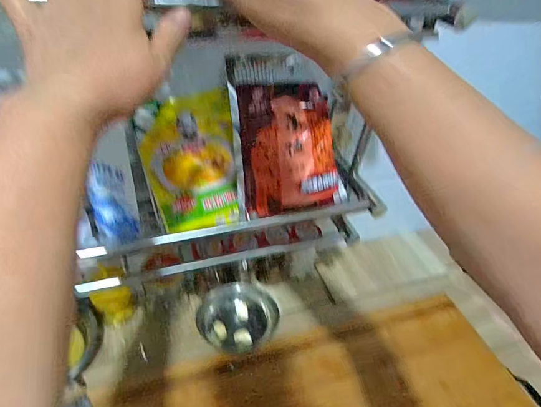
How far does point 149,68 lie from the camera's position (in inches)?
8.66

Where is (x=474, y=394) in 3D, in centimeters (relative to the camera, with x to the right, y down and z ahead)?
(32.4, 30.3, 56.4)

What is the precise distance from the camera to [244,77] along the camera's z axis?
44.8cm

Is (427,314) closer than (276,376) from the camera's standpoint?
No

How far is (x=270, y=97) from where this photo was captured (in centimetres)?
46.8

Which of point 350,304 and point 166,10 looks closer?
point 166,10

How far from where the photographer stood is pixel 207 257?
623mm

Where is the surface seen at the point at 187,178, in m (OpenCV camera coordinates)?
(-0.111, -0.033, 0.477)

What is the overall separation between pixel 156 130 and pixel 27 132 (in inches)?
11.32

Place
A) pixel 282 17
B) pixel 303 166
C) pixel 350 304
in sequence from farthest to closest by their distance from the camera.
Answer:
pixel 350 304, pixel 303 166, pixel 282 17

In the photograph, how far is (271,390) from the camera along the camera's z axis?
544 millimetres

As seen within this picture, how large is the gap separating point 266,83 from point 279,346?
411 mm

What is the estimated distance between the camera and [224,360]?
55.4cm

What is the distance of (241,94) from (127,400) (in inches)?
18.60

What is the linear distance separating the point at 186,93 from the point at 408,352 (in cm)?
55.7

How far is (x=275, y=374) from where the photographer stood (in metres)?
0.558

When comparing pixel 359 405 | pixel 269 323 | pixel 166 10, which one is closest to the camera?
pixel 166 10

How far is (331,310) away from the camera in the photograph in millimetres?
690

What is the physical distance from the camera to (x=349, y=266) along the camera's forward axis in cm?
77.7

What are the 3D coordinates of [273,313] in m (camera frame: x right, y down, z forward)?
(0.006, 0.191, 0.622)

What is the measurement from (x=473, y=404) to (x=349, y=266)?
31.7 centimetres

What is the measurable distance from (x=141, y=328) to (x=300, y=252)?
0.319 metres

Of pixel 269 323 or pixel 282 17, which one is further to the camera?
pixel 269 323
